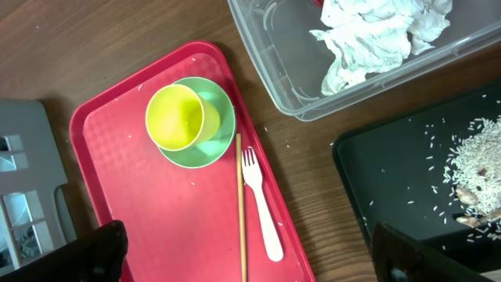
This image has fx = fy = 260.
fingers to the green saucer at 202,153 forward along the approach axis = 0.23 metres
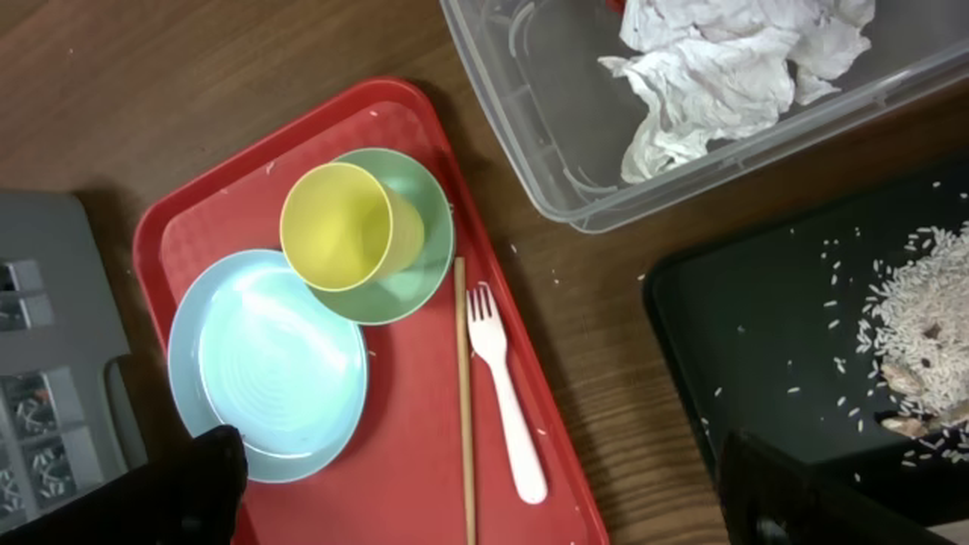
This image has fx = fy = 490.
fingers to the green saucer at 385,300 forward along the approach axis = 0.23 metres
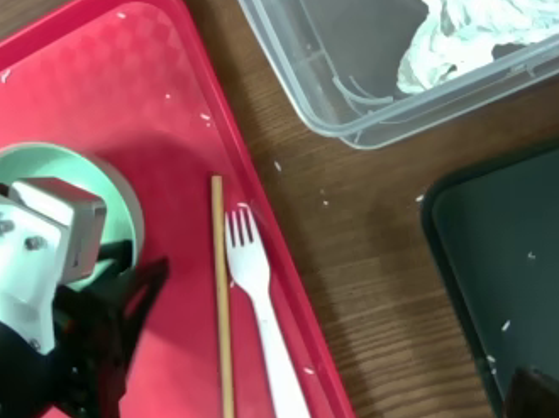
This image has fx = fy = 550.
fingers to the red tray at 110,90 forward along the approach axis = 0.31 metres
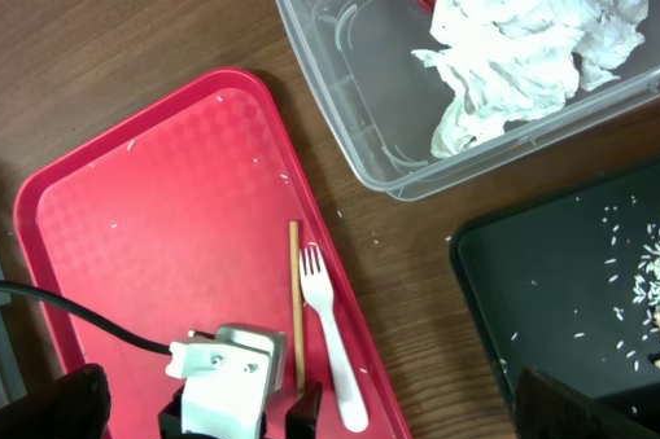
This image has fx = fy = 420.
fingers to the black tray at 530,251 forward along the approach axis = 0.21 metres
